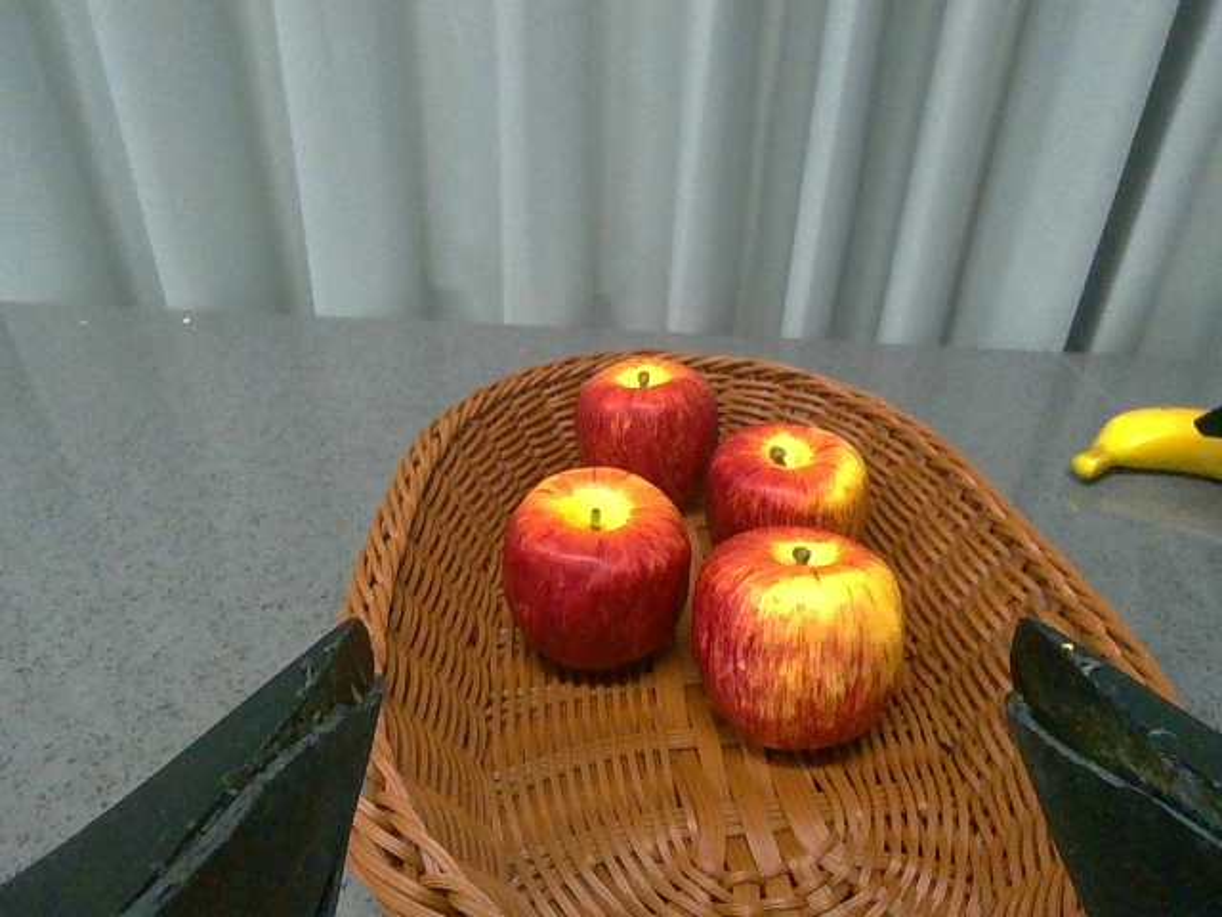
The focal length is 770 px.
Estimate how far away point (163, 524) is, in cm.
38.6
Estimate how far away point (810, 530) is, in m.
0.27
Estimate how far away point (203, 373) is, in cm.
55.1
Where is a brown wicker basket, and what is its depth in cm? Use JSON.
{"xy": [531, 788], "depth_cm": 24.1}
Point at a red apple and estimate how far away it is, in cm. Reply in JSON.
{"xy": [774, 472], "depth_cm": 30.5}
